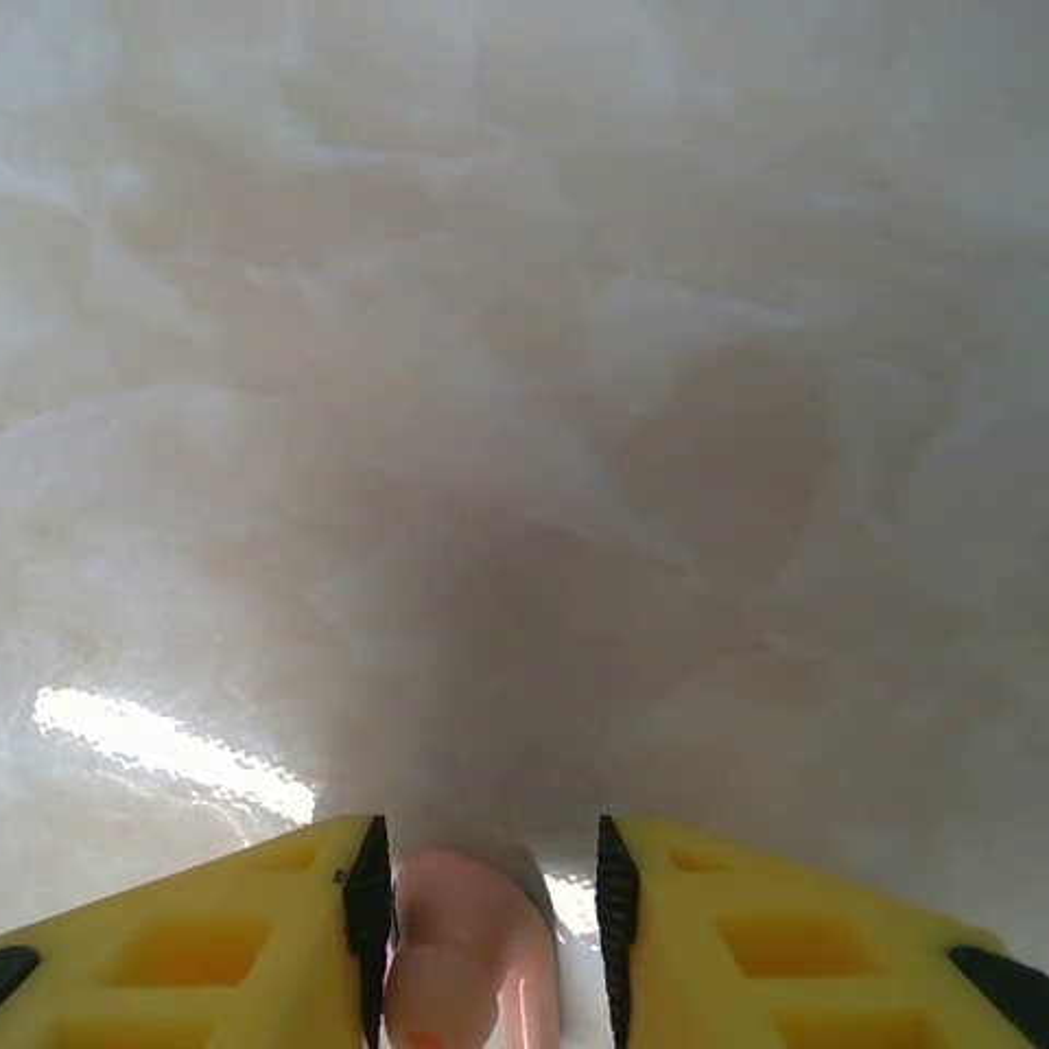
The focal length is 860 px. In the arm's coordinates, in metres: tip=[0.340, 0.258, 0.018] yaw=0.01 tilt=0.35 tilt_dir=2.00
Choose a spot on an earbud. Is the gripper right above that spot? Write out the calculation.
Earbud: pixel (457, 973)
Going straight down, the gripper lands at: (506, 821)
Error right in the image ≈ -0.002 m
Error up in the image ≈ -0.008 m
Image right, in the arm's axes = (cos(yaw), sin(yaw)) = (cos(0.01), sin(0.01)) = (1.000, 0.010)
Image up, in the arm's axes = (-sin(yaw), cos(yaw)) = (-0.010, 1.000)
Move = error right × image right + error up × image up = -0.002 × (1.000, 0.010) + (-0.008) × (-0.010, 1.000) = (-0.002, -0.008) m
Target = tip + move = (0.340, 0.258) + (-0.002, -0.008) = (0.338, 0.250) m
Distance to move = √((-0.002)² + (-0.008)²) = 0.008 m
Lined up (within 0.02 m)? 0.008 < 0.02, so yes
